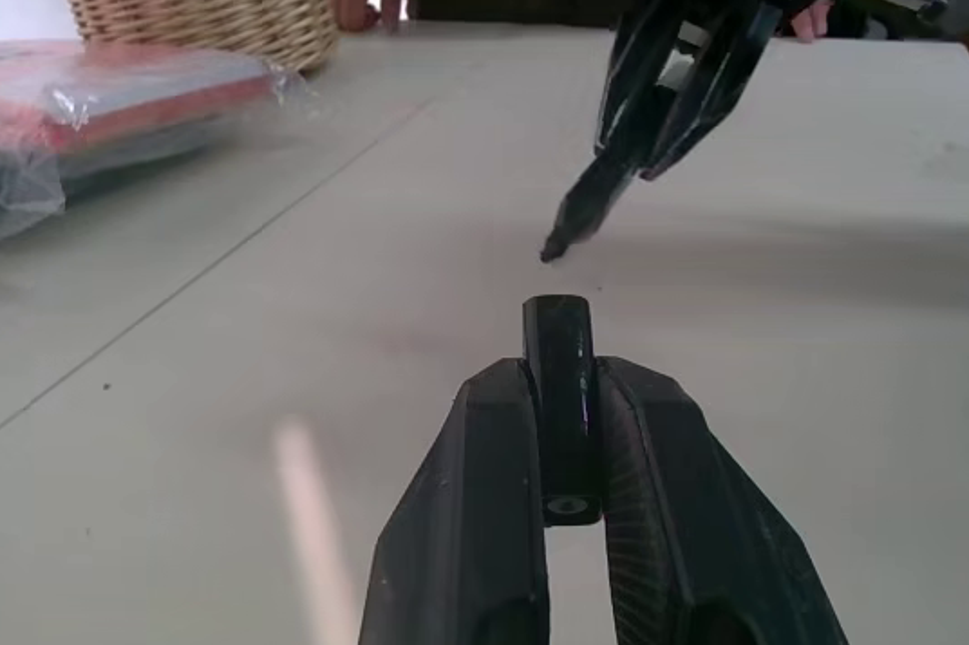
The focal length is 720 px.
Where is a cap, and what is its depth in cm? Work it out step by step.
Location: (561, 364)
Opposite edges: (554, 296), (575, 524)
Apparent span = sqrt((575 - 554)^2 + (524 - 296)^2) = 229 px
Real span ≈ 3.1 cm
Distance from the camera = focal length * real span / apparent span = 720 * 3.1 / 229 = 9.7 cm
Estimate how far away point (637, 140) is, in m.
0.19
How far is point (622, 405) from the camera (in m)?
0.08
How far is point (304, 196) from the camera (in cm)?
40.9
